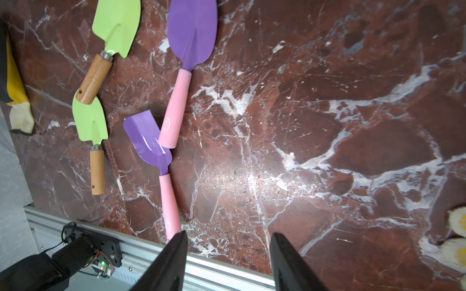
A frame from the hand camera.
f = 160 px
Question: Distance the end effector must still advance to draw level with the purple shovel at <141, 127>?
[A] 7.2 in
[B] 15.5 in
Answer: [A]

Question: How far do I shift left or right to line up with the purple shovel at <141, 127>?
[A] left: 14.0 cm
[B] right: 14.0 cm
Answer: [A]

